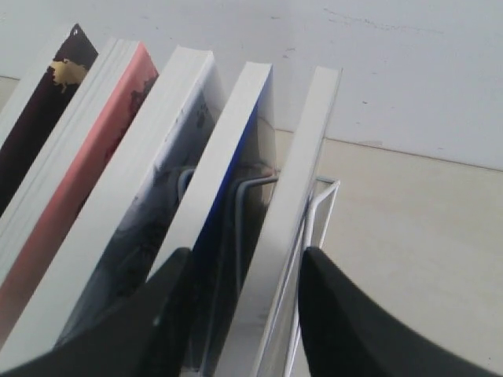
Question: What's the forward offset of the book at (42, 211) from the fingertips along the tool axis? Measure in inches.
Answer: Around 1.5 in

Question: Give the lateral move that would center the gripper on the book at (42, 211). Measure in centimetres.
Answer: 8.0 cm left

